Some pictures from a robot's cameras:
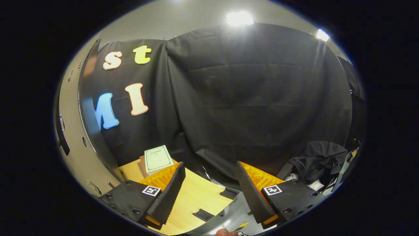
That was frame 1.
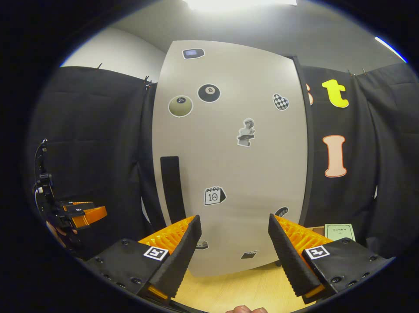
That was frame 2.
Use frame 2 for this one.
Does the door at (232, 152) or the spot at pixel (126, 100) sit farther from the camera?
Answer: The spot at pixel (126, 100).
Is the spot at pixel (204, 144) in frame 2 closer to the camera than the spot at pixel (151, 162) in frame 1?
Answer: Yes.
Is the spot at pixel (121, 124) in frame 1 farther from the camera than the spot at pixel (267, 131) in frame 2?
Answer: Yes.
